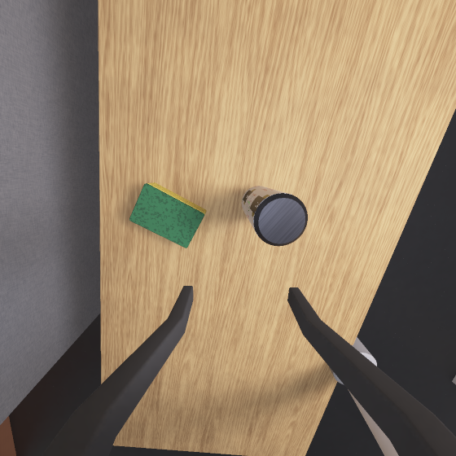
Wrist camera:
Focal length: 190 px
How far does the arm still need to advance before the fingertips are even with the can at <274, 215>? Give it in centimetres. Use a full sentence.
Measured along the approach axis, the fingertips are short of the can at <274, 215> by 7.1 cm.
My hand camera: how far up or down to the sponge at <167, 214> from my aim? Give it in centimetres. Use a full sentence.
In end-effector coordinates, the vertical delta from the gripper's pointing axis to the sponge at <167, 214> is 1.2 cm up.
Does the robot need to move its hand up or down, as its camera sees things, to point at the can at <274, 215>? Use a full sentence.
In the camera picture, the jaws need to travel toward the can at <274, 215> by going up.
how far sideways is the can at <274, 215> from the tool tip
Give it in centimetres. Use a full sentence.
The horizontal offset in the image from the tool tip to the can at <274, 215> is 3.6 cm to the right.
Check whether pixel <331, 304> sits less than 19 cm away from the jaw tips. Write 1 for yes and 0 for no.
0
